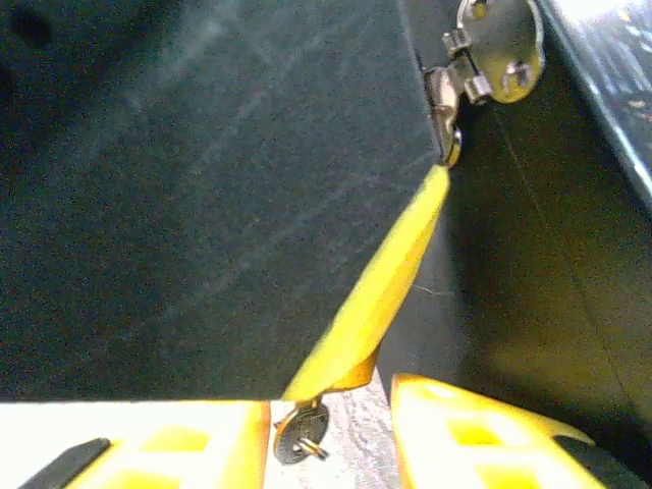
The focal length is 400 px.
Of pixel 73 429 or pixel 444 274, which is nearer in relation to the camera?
pixel 444 274

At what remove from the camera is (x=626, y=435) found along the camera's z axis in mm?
61

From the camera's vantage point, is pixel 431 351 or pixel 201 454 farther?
pixel 431 351

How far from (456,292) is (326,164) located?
0.221ft

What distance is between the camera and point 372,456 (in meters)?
0.145

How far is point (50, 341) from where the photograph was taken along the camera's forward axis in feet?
0.092

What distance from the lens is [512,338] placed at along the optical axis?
81 millimetres

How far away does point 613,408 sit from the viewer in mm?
64

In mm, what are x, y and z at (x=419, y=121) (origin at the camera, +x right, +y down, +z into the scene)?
(10, -14, 44)

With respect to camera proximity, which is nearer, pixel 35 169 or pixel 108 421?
pixel 35 169

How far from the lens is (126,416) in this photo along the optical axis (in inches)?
5.18

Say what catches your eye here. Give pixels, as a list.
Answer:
- key (299,438)

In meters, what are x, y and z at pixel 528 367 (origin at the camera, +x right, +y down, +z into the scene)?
(0.040, 0.025, 0.080)

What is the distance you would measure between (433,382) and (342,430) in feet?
0.244

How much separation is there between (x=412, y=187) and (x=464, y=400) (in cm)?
5.0

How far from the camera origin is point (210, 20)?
0.097ft

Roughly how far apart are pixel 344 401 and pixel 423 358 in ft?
0.145

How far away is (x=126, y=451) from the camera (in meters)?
0.061
